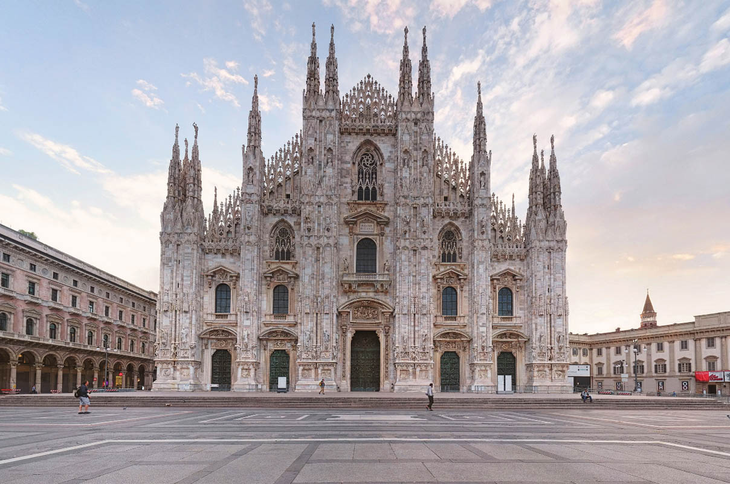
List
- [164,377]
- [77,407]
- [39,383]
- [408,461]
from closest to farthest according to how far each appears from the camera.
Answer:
1. [408,461]
2. [77,407]
3. [164,377]
4. [39,383]

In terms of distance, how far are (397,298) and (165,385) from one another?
1739cm

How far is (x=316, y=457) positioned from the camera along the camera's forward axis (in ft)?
44.0

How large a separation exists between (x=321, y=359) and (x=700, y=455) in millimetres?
32330

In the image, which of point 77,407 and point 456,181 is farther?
point 456,181

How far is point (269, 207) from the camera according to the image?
153ft

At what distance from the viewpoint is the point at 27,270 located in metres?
54.3

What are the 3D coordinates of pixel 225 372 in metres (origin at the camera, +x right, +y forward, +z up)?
(-10.20, 45.69, -9.49)

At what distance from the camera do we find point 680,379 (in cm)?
7069

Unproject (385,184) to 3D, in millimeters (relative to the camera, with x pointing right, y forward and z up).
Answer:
(1558, 48219, 4440)

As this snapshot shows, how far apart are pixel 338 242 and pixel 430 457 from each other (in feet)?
110

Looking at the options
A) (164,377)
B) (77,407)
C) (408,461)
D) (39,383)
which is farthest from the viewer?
(39,383)

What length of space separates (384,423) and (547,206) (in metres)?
30.2

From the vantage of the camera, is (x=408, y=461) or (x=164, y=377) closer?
(x=408, y=461)

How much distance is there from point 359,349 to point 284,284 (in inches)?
290

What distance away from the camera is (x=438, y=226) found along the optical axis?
156 ft

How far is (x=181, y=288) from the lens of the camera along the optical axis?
4497cm

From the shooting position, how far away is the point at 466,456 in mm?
13688

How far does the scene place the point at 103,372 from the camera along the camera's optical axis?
224 feet

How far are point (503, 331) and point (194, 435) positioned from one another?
32.4 metres

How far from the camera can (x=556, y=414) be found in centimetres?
2952

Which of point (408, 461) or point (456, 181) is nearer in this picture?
point (408, 461)

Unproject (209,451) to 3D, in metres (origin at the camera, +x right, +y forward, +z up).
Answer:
(-3.53, 14.27, -4.77)
